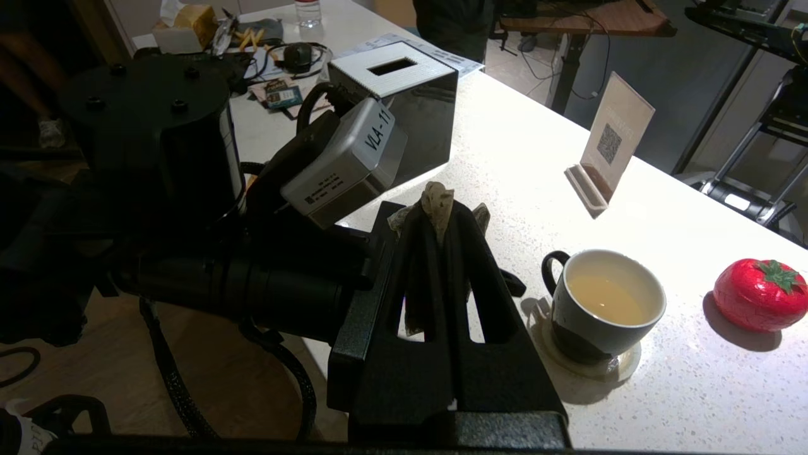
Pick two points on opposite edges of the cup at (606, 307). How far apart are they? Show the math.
Physical size ~ 10.4 cm
Endpoints: (597, 249), (615, 355)
Size in pixels = sqrt((615 - 597)**2 + (355 - 249)**2) = 108 px
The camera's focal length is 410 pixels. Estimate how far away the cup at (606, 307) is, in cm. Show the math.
Depth = focal length * physical size / size in pixels = 410 * 10.4 / 108 = 39.5 cm
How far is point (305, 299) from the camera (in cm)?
20.4
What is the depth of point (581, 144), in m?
0.705
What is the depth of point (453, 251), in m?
0.107
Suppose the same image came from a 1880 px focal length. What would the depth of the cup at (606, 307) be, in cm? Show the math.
Depth = focal length * physical size / size in pixels = 1880 * 10.4 / 108 = 181.0 cm
